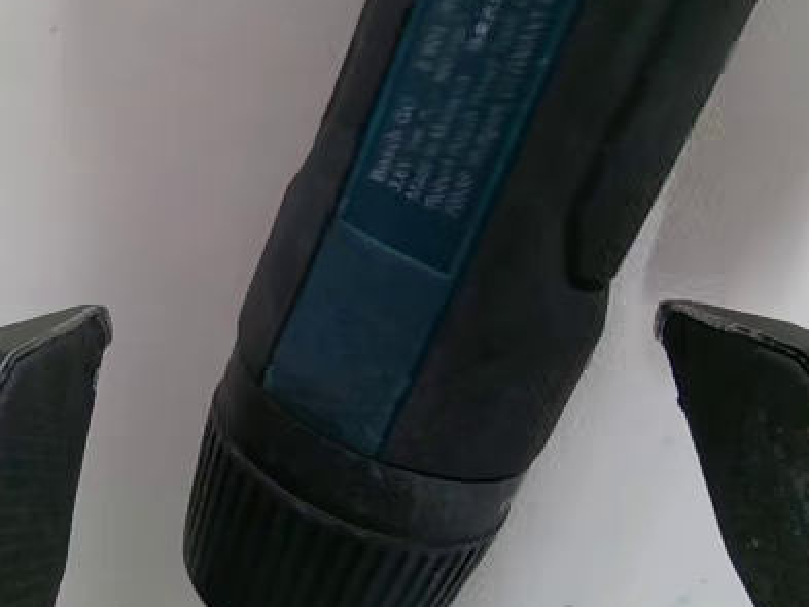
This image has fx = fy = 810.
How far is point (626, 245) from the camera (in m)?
0.081
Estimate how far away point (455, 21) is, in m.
0.075
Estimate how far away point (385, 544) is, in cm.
9.0
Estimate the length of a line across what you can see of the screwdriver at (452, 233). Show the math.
True size ~ 3.5 cm
Endpoints: (306, 164), (607, 307)
Size in pixels = sqrt((607 - 306)**2 + (307 - 164)**2) = 333 px
